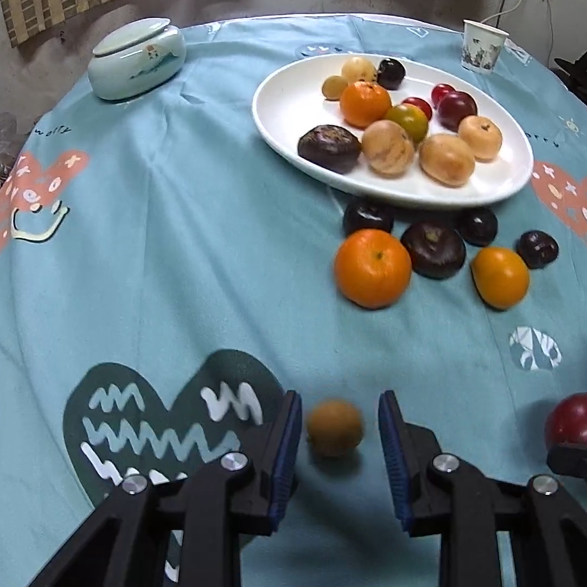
the small fruit at (372, 265)_width: 44 mm
distance camera to the small fruit at (372, 265): 176 mm
the brown fruit at (445, 157) or the paper cup in front: the brown fruit
